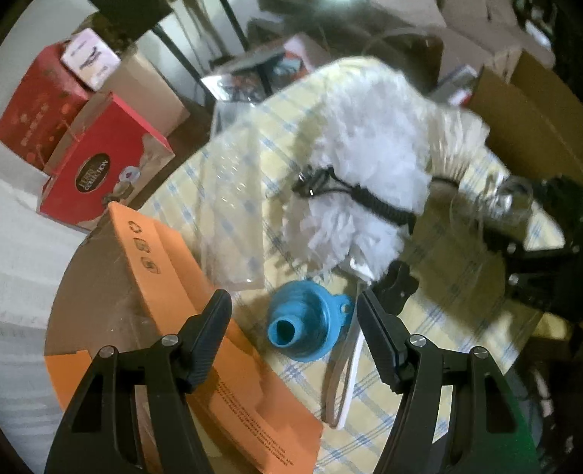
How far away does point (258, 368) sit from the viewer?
0.15 meters

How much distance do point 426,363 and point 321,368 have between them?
13.0 centimetres

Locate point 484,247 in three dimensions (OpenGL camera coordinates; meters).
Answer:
(0.174, -0.010, -0.156)

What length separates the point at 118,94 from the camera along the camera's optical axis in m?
0.34

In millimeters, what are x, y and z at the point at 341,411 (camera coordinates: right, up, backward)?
(37, -132, -137)

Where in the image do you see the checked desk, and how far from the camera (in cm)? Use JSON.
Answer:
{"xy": [370, 384], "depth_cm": 15.2}

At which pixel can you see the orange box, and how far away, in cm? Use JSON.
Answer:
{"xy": [241, 372], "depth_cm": 13.4}

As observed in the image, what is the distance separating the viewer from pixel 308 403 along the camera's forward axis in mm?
159

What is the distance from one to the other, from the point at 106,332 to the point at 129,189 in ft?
1.29

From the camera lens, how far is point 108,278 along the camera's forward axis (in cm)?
19.5

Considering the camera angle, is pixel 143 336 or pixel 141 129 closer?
pixel 143 336

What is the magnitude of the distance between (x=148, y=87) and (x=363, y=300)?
610 millimetres

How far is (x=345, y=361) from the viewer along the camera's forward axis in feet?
0.53

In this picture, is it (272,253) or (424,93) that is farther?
(424,93)

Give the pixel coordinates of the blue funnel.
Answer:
(306, 323)

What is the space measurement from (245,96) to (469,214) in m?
0.50

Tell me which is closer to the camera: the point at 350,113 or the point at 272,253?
the point at 350,113

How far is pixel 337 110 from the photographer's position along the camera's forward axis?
6.36 inches

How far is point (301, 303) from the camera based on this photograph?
0.471ft

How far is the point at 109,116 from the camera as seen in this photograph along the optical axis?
1.014 feet
